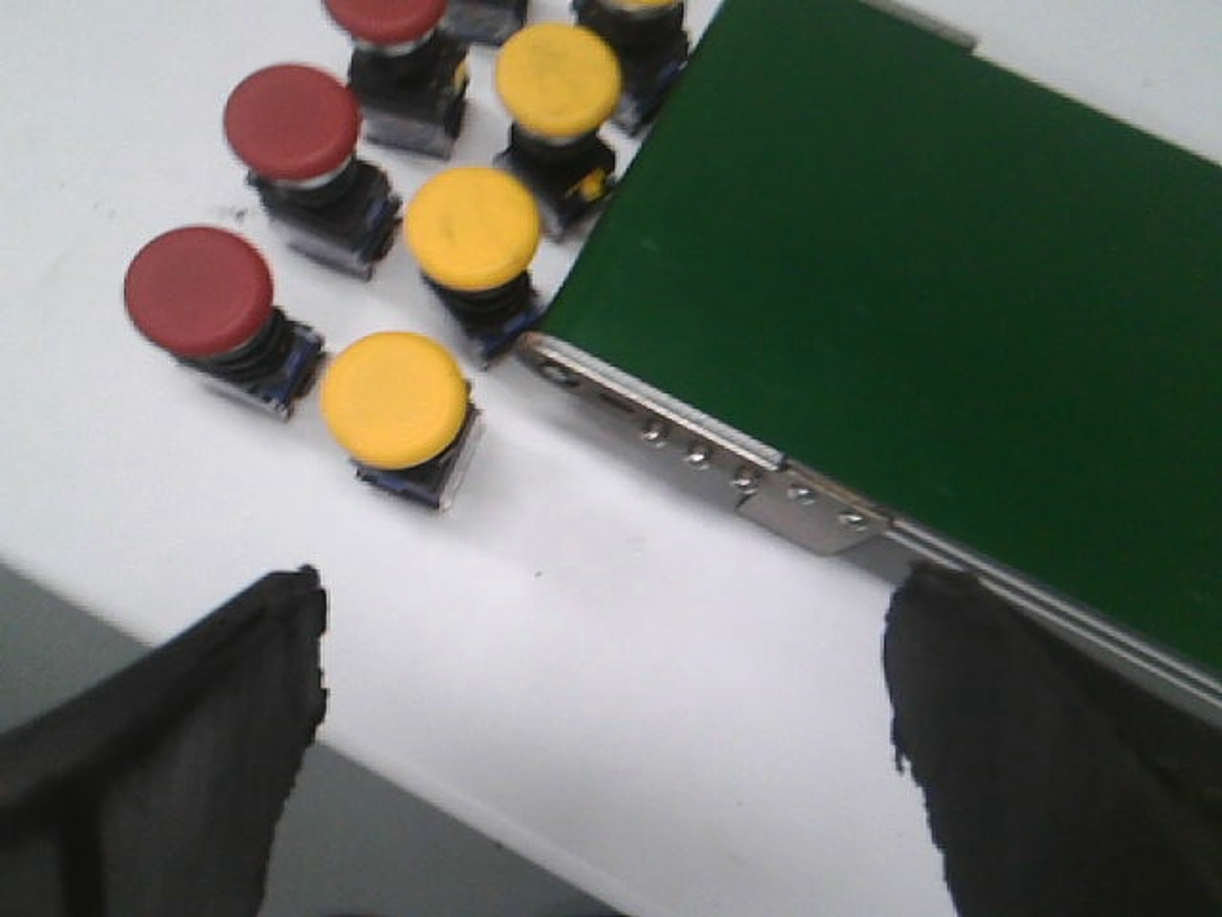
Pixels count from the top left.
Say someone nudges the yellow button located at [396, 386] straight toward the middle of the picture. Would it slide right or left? Right
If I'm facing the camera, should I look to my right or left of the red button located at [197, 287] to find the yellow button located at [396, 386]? Left
